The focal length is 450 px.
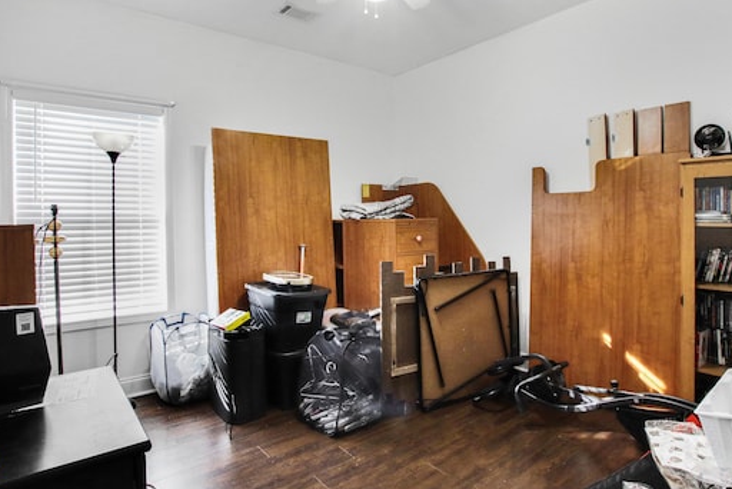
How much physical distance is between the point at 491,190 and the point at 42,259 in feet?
10.9

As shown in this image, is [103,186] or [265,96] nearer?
[103,186]

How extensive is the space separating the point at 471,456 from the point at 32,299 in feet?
7.47

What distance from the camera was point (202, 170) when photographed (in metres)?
3.49

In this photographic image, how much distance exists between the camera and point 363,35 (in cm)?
361

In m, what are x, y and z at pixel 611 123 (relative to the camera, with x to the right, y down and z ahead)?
(1.69, -0.84, 3.02)

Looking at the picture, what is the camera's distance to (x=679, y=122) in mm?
2690

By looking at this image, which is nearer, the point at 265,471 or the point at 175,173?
the point at 265,471

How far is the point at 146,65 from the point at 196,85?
1.19ft

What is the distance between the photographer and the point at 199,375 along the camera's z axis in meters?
3.14

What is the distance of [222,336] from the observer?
284 cm

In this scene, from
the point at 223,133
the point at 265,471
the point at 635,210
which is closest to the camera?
the point at 265,471

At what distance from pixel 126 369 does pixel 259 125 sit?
2.13 m

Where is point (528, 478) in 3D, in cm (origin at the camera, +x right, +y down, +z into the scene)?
(79, 113, 221)

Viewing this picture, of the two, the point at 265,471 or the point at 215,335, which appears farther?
the point at 215,335

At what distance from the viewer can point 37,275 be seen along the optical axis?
295 cm

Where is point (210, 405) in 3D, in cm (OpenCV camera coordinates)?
(-106, 110, 314)

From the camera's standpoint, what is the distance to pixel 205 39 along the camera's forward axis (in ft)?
11.4

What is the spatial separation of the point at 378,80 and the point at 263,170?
5.95ft

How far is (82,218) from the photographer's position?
3.08m

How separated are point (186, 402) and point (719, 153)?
3676 mm

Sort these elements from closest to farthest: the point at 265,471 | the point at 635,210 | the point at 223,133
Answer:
the point at 265,471 < the point at 635,210 < the point at 223,133

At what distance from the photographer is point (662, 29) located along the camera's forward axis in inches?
108
